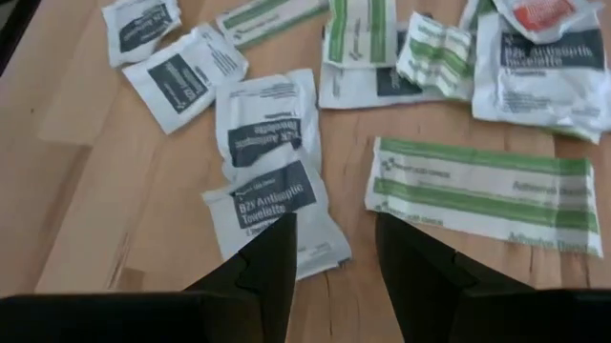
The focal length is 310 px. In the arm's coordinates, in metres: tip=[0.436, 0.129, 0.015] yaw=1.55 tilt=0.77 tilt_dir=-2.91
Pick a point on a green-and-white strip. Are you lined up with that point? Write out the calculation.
Green-and-white strip: at (508, 196)
Where the gripper would land if it went straight down: (347, 232)
Offset right in the picture ≈ 0.062 m
Offset up in the picture ≈ 0.011 m
Picture right, in the arm's axes = (cos(yaw), sin(yaw)) = (cos(1.55), sin(1.55)) = (0.021, 1.000)
Picture up, in the arm's axes = (-sin(yaw), cos(yaw)) = (-1.000, 0.021)
Move = offset right × picture right + offset up × picture up = 0.062 × (0.021, 1.000) + 0.011 × (-1.000, 0.021) = (-0.010, 0.062) m
Target = tip + move = (0.436, 0.129) + (-0.010, 0.062) = (0.426, 0.191) m
Distance to move = √((-0.010)² + 0.062²) = 0.063 m
Lined up (within 0.02 m)? 0.063 ≥ 0.02, so no
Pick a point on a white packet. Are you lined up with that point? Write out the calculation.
White packet: at (175, 79)
Where the gripper would land if it went straight down: (347, 232)
Offset right in the picture ≈ -0.092 m
Offset up in the picture ≈ 0.086 m
Picture right, in the arm's axes = (cos(yaw), sin(yaw)) = (cos(1.55), sin(1.55)) = (0.021, 1.000)
Picture up, in the arm's axes = (-sin(yaw), cos(yaw)) = (-1.000, 0.021)
Move = offset right × picture right + offset up × picture up = -0.092 × (0.021, 1.000) + 0.086 × (-1.000, 0.021) = (-0.088, -0.090) m
Target = tip + move = (0.436, 0.129) + (-0.088, -0.090) = (0.348, 0.039) m
Distance to move = √((-0.088)² + (-0.090)²) = 0.126 m
Lined up (within 0.02 m)? 0.126 ≥ 0.02, so no
